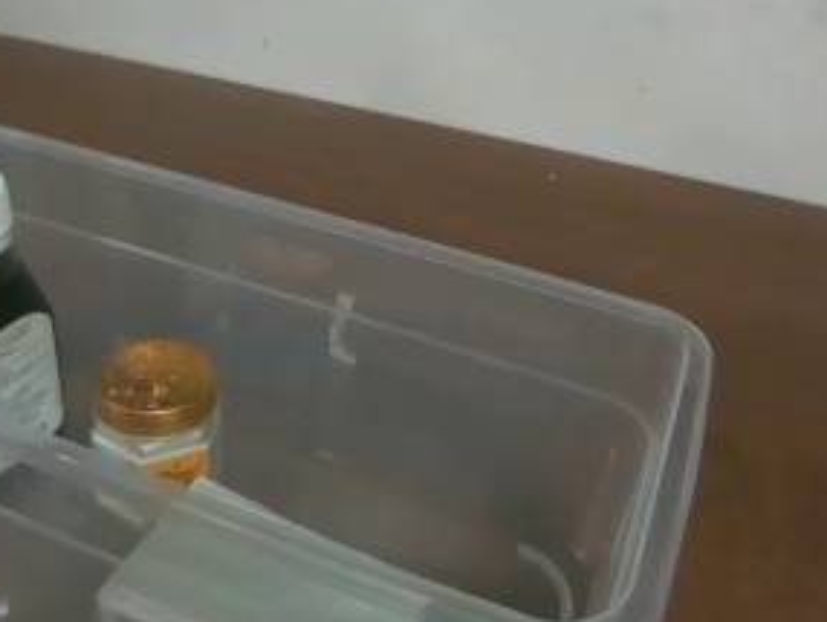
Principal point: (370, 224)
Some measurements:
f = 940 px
Q1. What are the camera-frame x, y, z coordinates of the gold lid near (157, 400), in mm? The axes are x forward, y left, z up.
A1. [314, 71, -59]

